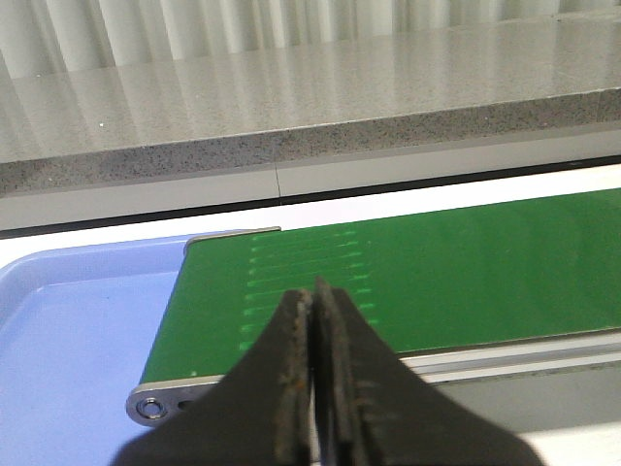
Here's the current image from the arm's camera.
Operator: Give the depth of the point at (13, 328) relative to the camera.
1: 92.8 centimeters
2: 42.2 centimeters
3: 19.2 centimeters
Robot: 2
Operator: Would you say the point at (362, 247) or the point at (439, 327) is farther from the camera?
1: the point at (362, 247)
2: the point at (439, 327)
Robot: 1
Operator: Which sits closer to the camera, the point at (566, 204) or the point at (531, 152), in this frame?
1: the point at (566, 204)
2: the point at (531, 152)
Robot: 1
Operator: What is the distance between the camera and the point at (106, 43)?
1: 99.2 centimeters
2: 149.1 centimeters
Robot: 1
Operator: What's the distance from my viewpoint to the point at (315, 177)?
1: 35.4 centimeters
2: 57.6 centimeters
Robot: 2
